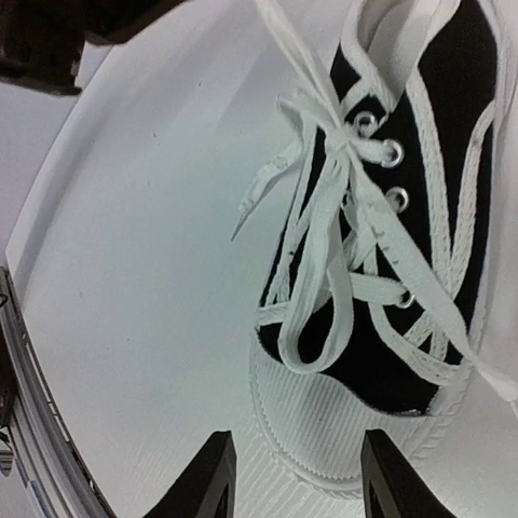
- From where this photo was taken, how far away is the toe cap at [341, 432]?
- 4.7 inches
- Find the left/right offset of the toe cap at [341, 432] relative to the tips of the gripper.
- Right by 0.6 inches
